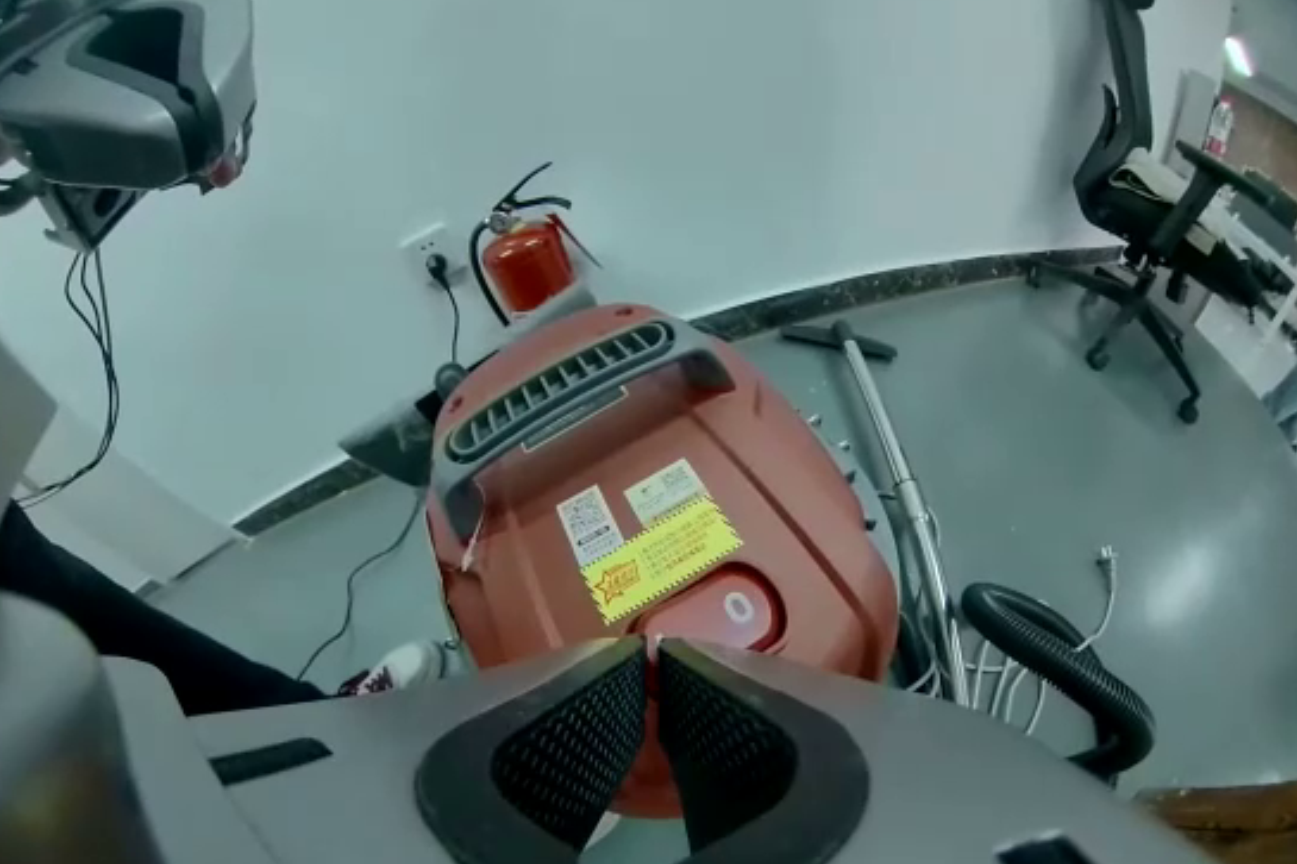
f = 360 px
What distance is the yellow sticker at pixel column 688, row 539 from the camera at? Approximately 13.9 cm.
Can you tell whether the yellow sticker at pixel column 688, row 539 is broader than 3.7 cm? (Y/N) N.
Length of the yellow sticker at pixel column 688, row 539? Approximately 6.0 cm.
